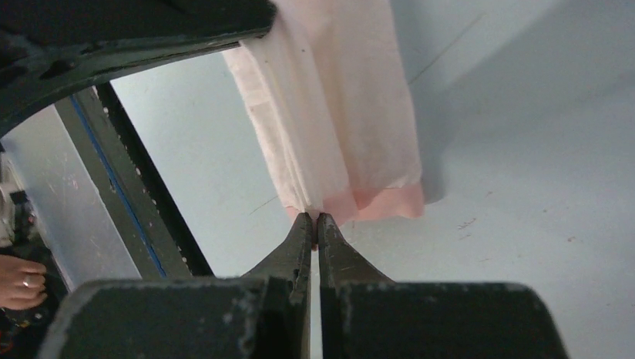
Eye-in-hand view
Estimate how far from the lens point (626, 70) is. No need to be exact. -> Looks like 11 cm.
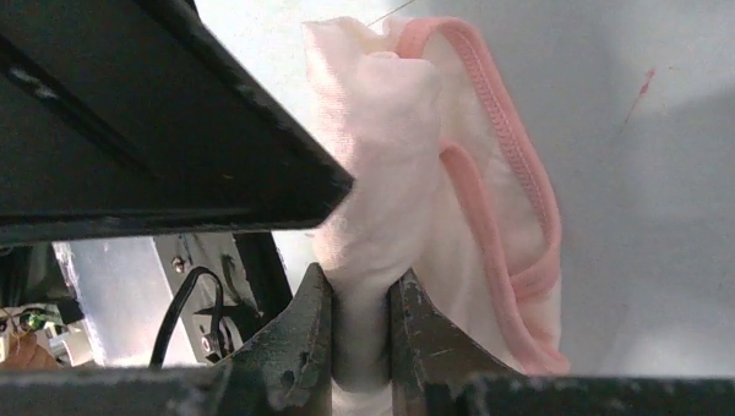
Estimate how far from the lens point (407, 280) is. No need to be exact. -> Looks like 12 cm.
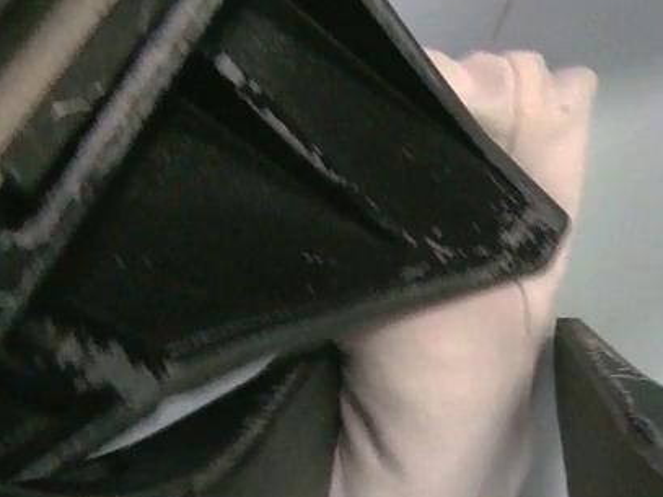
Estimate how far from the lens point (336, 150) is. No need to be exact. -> Looks like 11 cm.
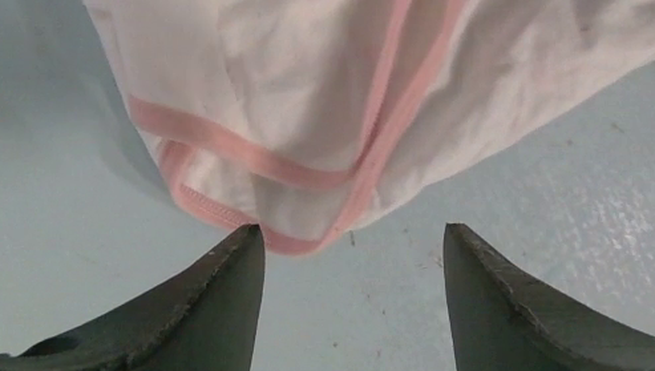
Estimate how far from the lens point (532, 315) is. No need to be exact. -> Looks like 9 cm.
